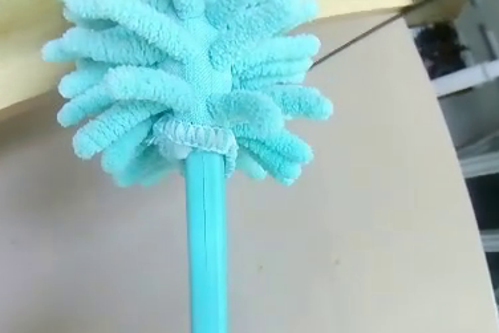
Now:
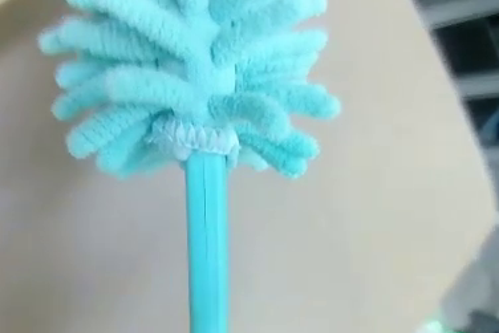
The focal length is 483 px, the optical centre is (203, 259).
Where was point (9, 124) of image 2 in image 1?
[60, 196]
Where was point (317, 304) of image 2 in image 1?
out of view
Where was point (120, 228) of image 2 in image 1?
[142, 320]
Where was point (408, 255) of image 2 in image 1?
out of view
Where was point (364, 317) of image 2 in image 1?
out of view
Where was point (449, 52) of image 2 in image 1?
[479, 204]
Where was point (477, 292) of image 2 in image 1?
out of view
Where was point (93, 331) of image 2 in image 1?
out of view
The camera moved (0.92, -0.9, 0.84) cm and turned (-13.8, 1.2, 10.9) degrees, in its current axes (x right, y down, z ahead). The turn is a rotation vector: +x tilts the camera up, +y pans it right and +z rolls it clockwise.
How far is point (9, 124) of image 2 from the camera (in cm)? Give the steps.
Match in image 1: (60, 196)
Lens distortion: too large to triangulate
Estimated depth ≈ 30.0 cm
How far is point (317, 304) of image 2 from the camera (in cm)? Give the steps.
Match in image 1: out of view, so can't triangulate
Estimated depth ≈ 43.5 cm
